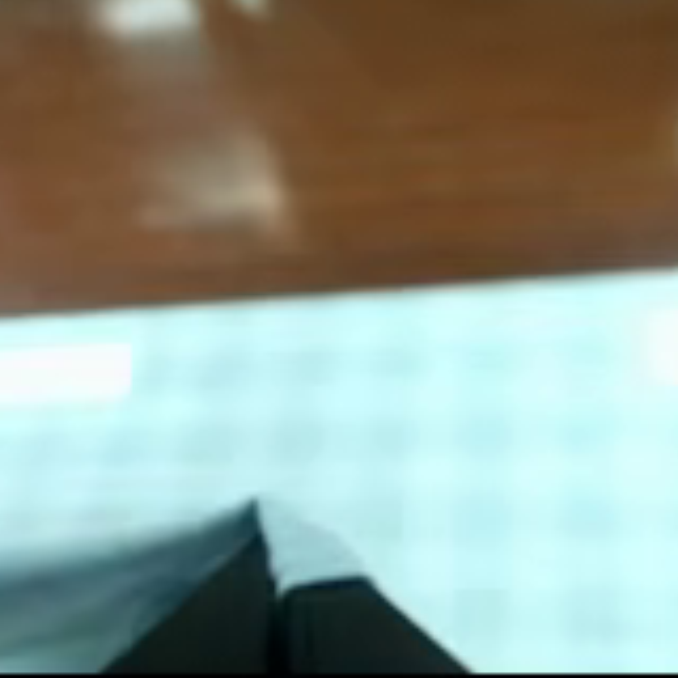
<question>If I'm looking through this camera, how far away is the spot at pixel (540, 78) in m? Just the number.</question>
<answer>0.839</answer>
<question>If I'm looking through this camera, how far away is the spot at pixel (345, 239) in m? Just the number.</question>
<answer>0.773</answer>
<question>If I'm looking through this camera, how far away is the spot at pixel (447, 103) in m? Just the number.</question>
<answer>0.844</answer>
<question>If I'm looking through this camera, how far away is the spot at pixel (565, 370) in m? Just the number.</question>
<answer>0.609</answer>
